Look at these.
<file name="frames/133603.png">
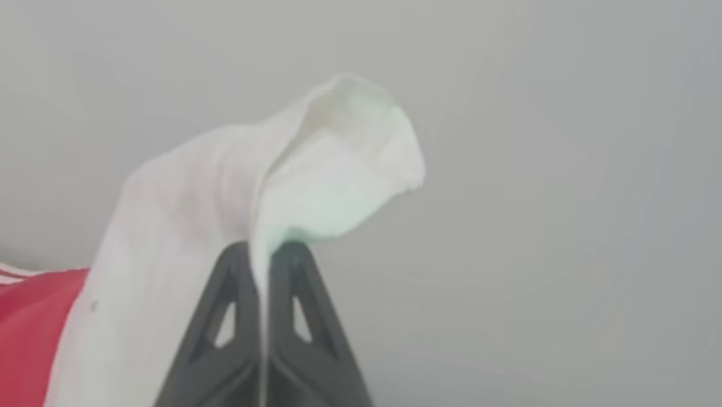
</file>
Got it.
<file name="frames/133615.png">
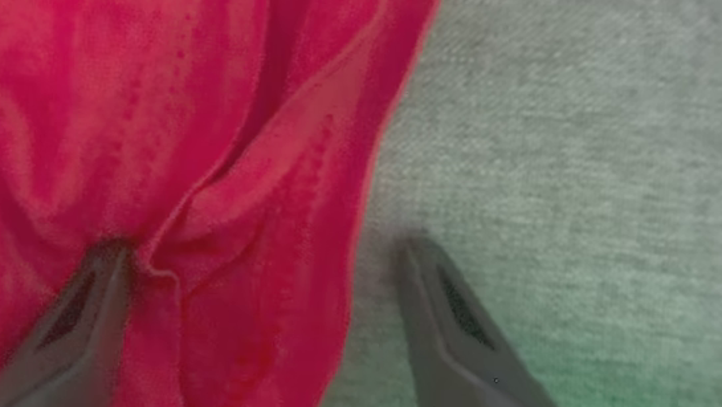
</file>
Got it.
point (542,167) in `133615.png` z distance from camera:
10 cm.
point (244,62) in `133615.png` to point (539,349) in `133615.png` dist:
6 cm.
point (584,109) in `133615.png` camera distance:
10 cm.
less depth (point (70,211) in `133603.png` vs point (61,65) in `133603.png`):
Point (61,65) in `133603.png`.
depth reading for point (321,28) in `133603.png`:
49 cm.
